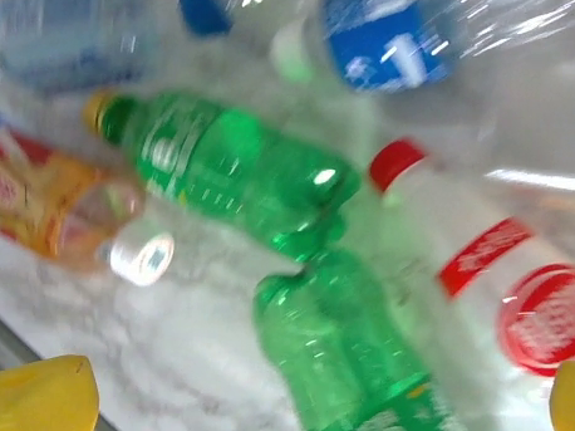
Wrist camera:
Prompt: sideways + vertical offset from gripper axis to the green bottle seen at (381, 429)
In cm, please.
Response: Right: 2.1 centimetres, down: 8.4 centimetres

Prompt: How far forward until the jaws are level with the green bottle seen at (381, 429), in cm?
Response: 6.1 centimetres

